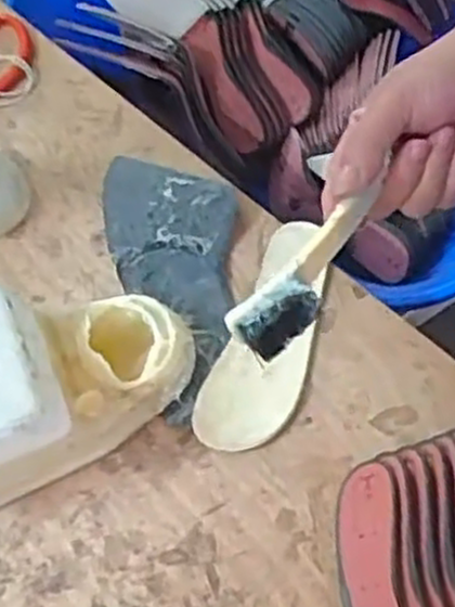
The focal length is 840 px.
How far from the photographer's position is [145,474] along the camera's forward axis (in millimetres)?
634

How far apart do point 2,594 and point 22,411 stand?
0.161 metres

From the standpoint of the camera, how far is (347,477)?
60.8cm

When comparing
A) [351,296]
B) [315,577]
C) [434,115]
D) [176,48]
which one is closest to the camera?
[434,115]

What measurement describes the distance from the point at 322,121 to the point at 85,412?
471mm

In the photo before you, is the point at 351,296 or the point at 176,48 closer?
the point at 351,296

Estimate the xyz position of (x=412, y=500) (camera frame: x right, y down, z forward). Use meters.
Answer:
(0.125, 0.132, 0.567)

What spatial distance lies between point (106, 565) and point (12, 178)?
301mm

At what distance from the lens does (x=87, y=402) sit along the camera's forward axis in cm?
60.2

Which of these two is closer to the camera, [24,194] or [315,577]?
[315,577]

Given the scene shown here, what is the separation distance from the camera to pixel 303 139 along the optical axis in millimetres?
915

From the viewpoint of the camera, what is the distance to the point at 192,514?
621 mm

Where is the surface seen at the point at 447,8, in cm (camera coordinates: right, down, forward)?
(27.3, -36.8, 100.0)

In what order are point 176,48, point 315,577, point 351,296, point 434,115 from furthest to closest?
point 176,48 → point 351,296 → point 315,577 → point 434,115

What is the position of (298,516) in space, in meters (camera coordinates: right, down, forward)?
(0.051, 0.149, 0.606)

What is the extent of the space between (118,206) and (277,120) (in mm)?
300

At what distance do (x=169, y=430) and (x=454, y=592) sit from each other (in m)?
0.232

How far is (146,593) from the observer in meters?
0.608

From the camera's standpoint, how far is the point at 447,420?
0.614 meters

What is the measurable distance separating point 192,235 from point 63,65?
22.7 cm

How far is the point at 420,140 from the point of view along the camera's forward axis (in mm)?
438

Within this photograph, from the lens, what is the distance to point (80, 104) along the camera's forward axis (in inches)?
29.18

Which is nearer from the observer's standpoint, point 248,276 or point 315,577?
point 315,577
